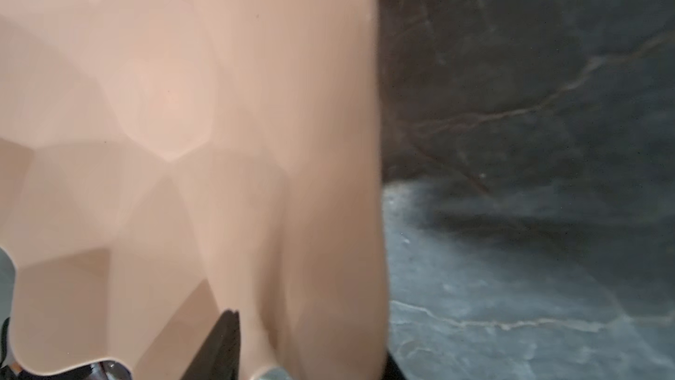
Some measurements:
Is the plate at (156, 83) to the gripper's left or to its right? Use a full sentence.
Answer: From the hand's current position, the plate at (156, 83) is to the left.
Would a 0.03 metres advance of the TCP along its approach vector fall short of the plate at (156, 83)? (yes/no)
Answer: Yes
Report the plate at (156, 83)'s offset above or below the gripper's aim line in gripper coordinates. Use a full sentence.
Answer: The gripper's vertical error to the plate at (156, 83), expressed in its own frame, is 0.048 metres up.
